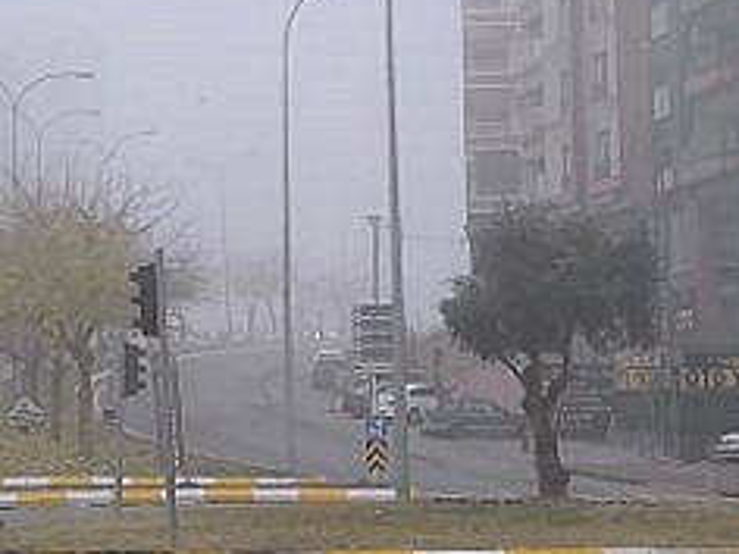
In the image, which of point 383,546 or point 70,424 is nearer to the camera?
point 383,546

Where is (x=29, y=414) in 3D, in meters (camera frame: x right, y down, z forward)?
(-10.15, 4.15, 66.07)

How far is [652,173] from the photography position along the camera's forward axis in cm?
8049

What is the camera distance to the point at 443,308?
108 ft

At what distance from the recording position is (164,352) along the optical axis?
2666 cm

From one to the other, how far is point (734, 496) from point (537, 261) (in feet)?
74.9

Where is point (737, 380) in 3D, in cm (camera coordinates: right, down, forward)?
(1138, 318, 7102)

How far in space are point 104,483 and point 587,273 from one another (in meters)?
20.8

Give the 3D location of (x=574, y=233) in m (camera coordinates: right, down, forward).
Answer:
(2.96, -0.65, 32.72)

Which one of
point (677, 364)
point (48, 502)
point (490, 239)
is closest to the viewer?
point (490, 239)

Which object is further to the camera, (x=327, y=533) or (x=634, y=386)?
(x=634, y=386)

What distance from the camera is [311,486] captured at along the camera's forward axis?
1952 inches

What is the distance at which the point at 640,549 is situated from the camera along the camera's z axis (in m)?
25.7

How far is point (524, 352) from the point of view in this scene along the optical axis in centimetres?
3312

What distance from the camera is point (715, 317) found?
74936 millimetres

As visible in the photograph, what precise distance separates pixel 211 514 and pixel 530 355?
5243 mm

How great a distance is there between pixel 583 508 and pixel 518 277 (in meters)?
3.86

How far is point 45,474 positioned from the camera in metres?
53.9

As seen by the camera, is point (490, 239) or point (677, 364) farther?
point (677, 364)

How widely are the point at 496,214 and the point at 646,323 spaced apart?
2.81 meters

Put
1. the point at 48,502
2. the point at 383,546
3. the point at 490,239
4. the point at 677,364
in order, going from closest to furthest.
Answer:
1. the point at 383,546
2. the point at 490,239
3. the point at 48,502
4. the point at 677,364

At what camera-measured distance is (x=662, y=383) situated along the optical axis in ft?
237

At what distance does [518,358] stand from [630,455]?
1535 inches
